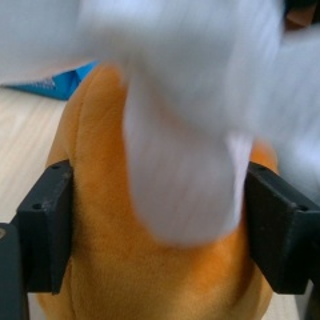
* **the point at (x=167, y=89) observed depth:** 7 centimeters
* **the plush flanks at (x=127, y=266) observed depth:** 8 centimeters
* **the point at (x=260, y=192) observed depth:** 9 centimeters
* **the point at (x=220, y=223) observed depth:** 8 centimeters
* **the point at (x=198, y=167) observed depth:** 8 centimeters
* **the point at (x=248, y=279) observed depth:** 9 centimeters
